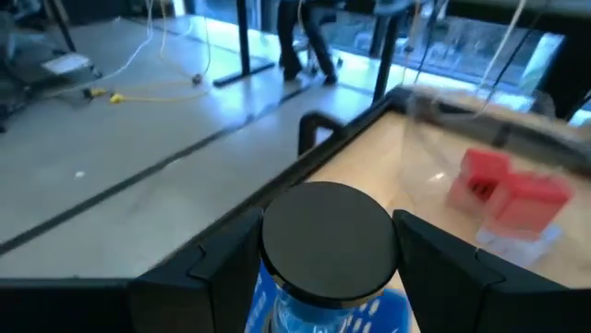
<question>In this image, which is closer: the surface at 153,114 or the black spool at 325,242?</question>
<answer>the black spool at 325,242</answer>
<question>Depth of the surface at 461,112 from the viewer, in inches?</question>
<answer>20.2 in</answer>
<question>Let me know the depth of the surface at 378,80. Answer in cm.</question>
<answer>211.3 cm</answer>
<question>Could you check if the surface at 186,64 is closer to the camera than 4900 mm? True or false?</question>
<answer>true</answer>
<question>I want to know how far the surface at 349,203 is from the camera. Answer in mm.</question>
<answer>104 mm</answer>
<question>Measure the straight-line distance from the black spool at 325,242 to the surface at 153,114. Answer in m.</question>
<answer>2.416 m</answer>
